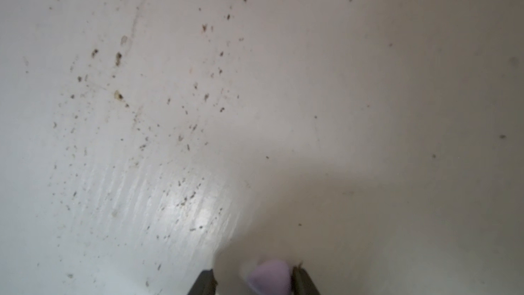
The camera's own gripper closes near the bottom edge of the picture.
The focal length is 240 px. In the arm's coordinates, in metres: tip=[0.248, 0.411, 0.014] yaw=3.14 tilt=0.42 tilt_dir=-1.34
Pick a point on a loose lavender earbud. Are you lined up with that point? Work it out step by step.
Loose lavender earbud: pixel (271, 283)
Where the gripper would land: (249, 284)
Error right in the image ~ 0.009 m
Error up in the image ~ 0.002 m
Image right, in the arm's axes = (cos(yaw), sin(yaw)) = (cos(3.14), sin(3.14)) = (-1.000, 0.002)
Image up, in the arm's axes = (-sin(yaw), cos(yaw)) = (-0.002, -1.000)
Move = error right * image right + error up * image up = 0.009 * (-1.000, 0.002) + 0.002 * (-0.002, -1.000) = (-0.009, -0.002) m
Target = tip + move = (0.248, 0.411) + (-0.009, -0.002) = (0.239, 0.409) m
Length of the move = sqrt((-0.009)**2 + (-0.002)**2) = 0.009 m
Lined up (within 0.02 m)? 0.009 < 0.02, so yes
